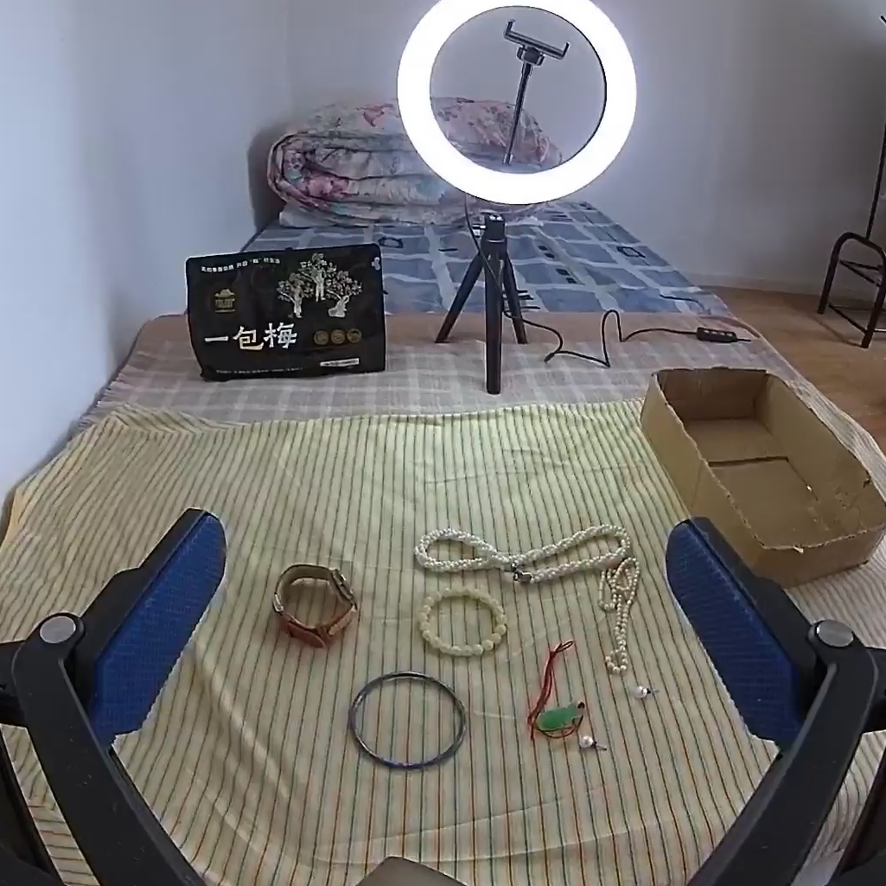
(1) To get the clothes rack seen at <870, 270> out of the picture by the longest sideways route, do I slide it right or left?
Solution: Left.
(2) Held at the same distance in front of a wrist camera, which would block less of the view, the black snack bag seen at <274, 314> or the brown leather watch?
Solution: The brown leather watch.
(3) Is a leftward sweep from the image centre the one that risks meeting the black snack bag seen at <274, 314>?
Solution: Yes.
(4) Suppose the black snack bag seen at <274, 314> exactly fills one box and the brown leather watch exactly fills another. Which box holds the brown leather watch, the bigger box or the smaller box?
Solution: The smaller box.
